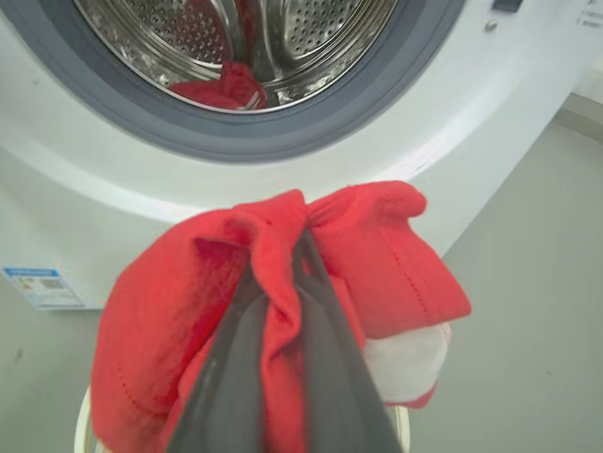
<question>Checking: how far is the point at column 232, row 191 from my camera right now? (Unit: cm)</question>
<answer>34.0</answer>
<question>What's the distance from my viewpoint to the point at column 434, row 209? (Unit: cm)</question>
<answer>37.1</answer>
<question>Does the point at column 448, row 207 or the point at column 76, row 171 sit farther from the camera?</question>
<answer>point at column 448, row 207</answer>
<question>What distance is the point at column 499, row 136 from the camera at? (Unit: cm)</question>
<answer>30.0</answer>
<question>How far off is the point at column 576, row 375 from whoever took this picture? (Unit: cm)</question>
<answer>54.4</answer>
